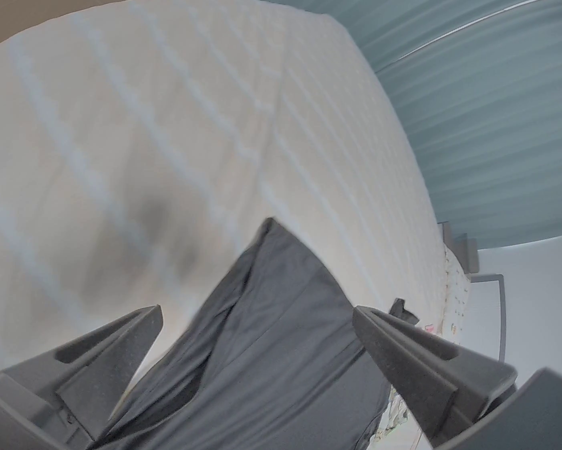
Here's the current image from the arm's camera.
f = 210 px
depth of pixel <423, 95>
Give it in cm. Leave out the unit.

100.8

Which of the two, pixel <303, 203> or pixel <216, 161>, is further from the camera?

pixel <303, 203>

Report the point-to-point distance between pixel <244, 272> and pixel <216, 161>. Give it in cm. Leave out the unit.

11.8

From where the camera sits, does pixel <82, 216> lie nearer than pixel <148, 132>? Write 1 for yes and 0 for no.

1

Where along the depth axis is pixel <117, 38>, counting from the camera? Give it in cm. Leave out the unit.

12.9

